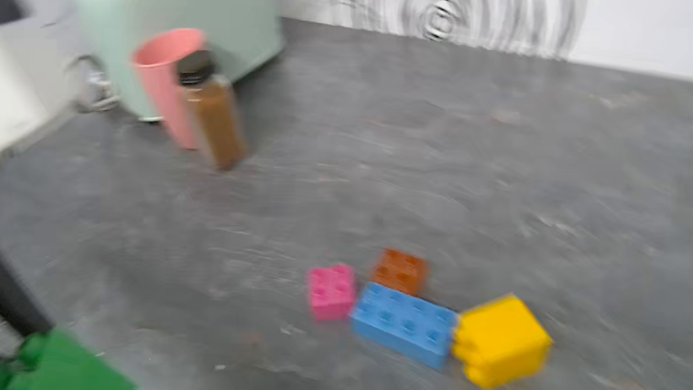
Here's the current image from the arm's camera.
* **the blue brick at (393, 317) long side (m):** 0.064
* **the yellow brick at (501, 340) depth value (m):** 0.263
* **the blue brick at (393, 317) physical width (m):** 0.035
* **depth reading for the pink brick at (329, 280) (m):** 0.336
